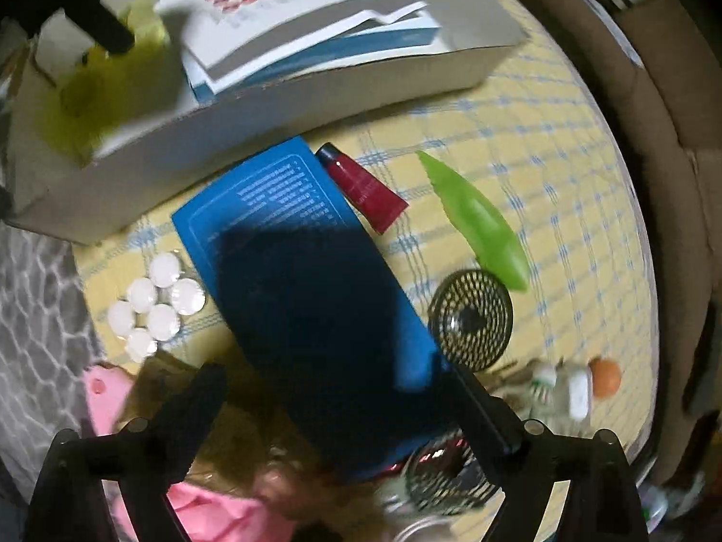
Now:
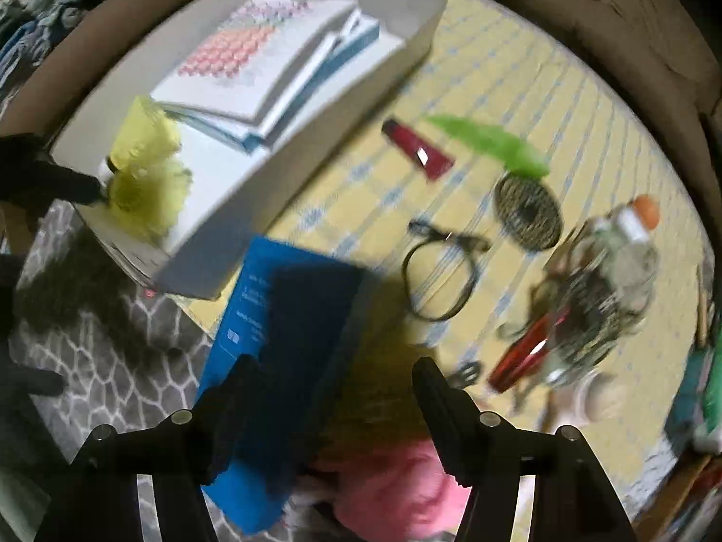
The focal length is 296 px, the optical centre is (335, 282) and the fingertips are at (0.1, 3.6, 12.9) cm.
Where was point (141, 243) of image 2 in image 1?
[61, 158]
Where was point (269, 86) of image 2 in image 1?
[252, 36]
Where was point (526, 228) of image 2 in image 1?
[458, 337]
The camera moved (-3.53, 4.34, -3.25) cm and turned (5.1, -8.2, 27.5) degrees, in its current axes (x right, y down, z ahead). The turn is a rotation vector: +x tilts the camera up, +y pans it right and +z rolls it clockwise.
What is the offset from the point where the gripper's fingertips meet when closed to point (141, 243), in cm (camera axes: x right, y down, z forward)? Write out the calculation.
In image 1: (61, 158)
Lens distortion: too large to triangulate
Depth by eye: about 16.5 cm
Right of the camera: about -12.9 cm
Down from the camera: about -2.6 cm
From the fingertips = (right, down, depth) - fingertips = (-12.9, -2.6, 16.5) - (0.1, 3.6, 12.9) = (-13.0, -6.2, 3.6) cm
If I closed now, would that point be between the fingertips? no
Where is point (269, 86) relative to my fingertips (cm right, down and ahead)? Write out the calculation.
In image 1: (252, 36)
Lens distortion: too large to triangulate
Depth by eye: about 15.9 cm
Right of the camera: about -4.3 cm
Down from the camera: about -12.8 cm
From the fingertips = (right, down, depth) - fingertips = (-4.3, -12.8, 15.9) - (0.1, 3.6, 12.9) = (-4.4, -16.4, 3.0) cm
If I closed now, would that point be between the fingertips? no
